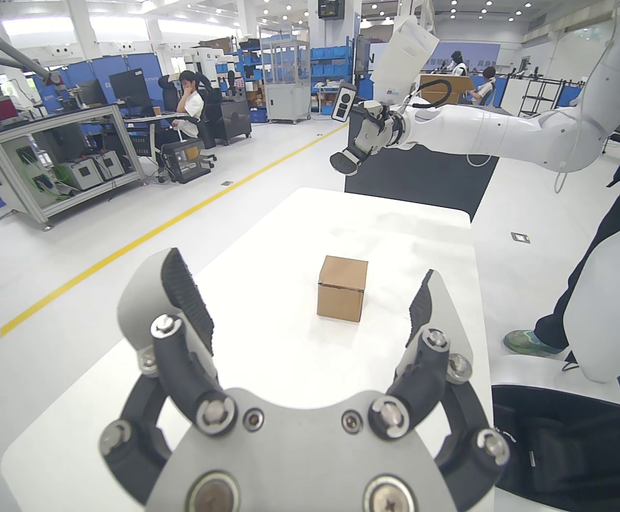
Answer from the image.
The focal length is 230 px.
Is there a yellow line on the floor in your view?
Yes, there is.
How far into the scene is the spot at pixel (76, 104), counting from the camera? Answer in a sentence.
Looking through the camera, the spot at pixel (76, 104) is about 2373 mm away.
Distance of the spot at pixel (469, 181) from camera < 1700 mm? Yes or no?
Yes
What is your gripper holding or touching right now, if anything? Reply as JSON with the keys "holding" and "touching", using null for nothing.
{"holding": null, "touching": null}
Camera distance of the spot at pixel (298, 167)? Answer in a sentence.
Relative to the camera, the spot at pixel (298, 167) sits at a depth of 3235 mm.
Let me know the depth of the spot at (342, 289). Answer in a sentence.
From the lens, the spot at (342, 289) is about 394 mm away.
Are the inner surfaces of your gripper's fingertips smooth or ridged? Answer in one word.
Ridged
